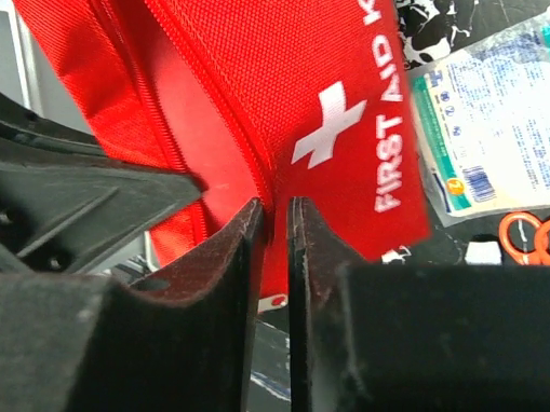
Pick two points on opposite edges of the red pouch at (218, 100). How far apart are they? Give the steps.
Real size: about 12.9 cm
Edges: (96, 135), (399, 50)
Size in the image = sqrt((399 - 96)^2 + (135 - 50)^2) = 315 px
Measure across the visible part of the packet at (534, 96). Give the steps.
Real size: about 9.4 cm
Edges: (525, 22), (549, 204)
Size in the image = sqrt((549 - 525)^2 + (204 - 22)^2) = 184 px
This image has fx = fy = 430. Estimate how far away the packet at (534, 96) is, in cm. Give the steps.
Depth = focal length * real size / size in the image = 430 * 9.4 / 184 = 22.0 cm
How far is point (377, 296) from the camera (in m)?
0.033
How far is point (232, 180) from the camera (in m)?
0.187
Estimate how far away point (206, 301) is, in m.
0.064
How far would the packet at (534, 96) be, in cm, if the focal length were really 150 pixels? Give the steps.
Depth = focal length * real size / size in the image = 150 * 9.4 / 184 = 7.7 cm
